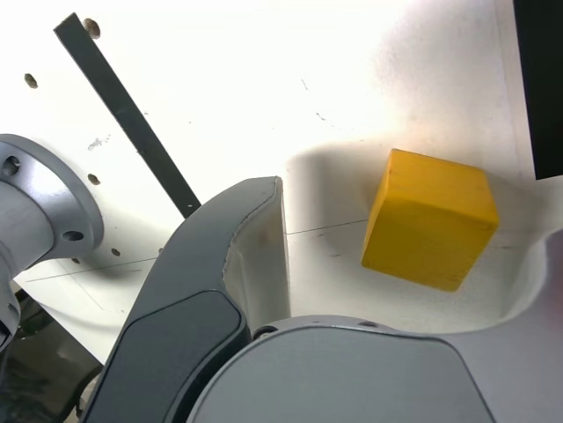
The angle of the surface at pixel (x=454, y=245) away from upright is 84 deg.
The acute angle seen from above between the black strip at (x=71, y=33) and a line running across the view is 62 deg.
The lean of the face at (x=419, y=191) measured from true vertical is 3 deg.
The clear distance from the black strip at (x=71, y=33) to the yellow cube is 11 cm.
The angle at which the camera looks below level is 50 deg.
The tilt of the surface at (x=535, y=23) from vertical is 90 deg.
